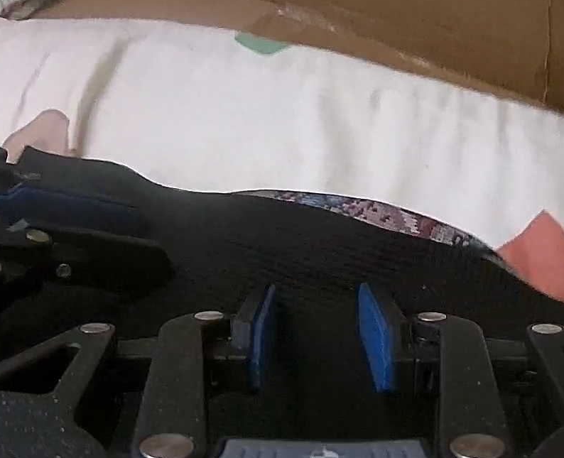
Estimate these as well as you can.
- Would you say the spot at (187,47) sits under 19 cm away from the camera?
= No
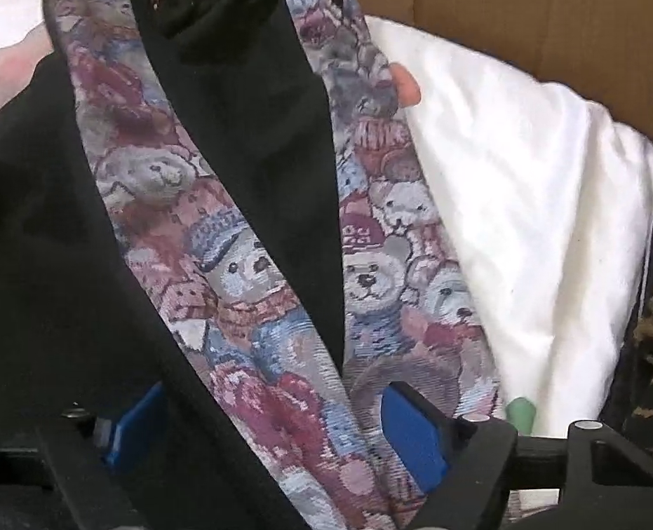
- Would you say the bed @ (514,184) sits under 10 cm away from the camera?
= No
